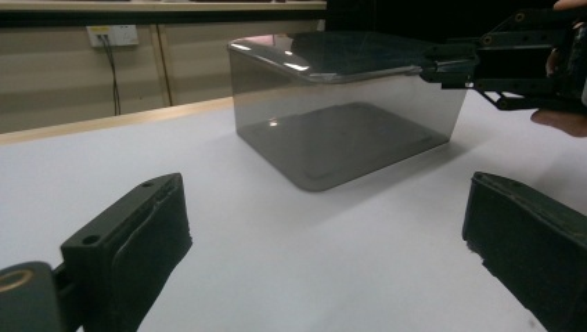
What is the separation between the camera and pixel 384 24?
1.447 m

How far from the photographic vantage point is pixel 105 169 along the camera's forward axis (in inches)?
11.33

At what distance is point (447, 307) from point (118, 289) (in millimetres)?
183

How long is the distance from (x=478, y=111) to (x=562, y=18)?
255 millimetres

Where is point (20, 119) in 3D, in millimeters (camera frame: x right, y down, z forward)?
(-1057, -180, 1150)

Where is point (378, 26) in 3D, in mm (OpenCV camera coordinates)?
(412, -681, 1461)

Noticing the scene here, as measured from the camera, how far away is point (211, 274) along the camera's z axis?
0.192 metres

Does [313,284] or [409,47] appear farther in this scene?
[409,47]

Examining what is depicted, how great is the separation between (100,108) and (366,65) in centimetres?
138.1

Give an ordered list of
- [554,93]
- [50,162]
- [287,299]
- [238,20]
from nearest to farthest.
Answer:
[287,299] → [554,93] → [50,162] → [238,20]

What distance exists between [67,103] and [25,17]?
1.602 ft

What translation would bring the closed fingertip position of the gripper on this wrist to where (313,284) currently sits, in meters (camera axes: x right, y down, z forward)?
(0.003, 0.067, 0.075)

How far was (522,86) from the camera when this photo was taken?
0.237 m

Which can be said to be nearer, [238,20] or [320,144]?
[320,144]

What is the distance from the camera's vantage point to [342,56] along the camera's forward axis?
10.83 inches

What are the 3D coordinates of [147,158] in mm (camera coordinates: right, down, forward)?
(-151, -8, 308)

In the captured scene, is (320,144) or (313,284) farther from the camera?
(320,144)

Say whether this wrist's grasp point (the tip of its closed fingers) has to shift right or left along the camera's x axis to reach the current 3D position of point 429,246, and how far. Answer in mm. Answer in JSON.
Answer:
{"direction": "right", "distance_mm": 90}

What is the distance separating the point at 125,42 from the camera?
1.217 m

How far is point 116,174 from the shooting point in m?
0.281

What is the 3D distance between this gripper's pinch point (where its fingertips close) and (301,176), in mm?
151

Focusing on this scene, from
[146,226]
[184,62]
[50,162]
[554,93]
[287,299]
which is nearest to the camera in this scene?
[146,226]

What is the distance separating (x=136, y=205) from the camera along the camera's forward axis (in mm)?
71

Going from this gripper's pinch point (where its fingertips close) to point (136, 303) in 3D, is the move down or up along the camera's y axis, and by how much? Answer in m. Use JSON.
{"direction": "down", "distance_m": 0.023}

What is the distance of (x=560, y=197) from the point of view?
27.8 cm

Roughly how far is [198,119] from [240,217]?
7.96 inches

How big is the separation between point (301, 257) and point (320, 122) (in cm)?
10.1
